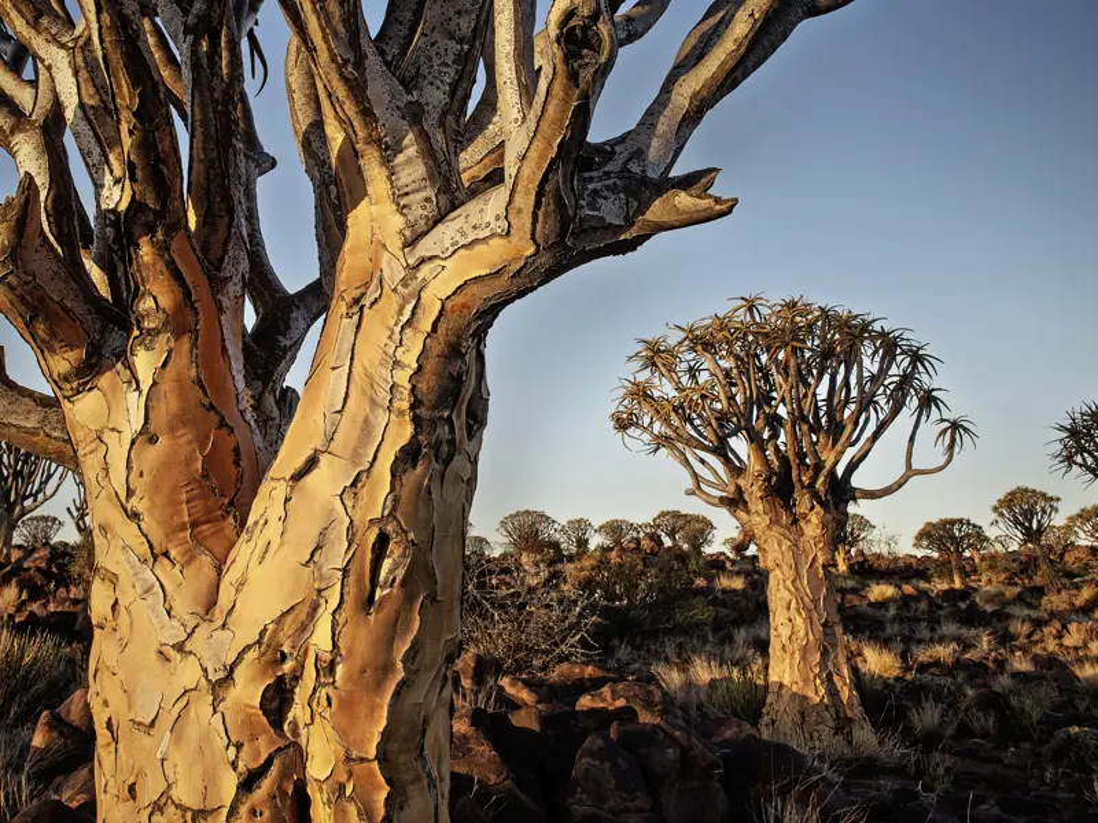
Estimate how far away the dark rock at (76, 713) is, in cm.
466.8
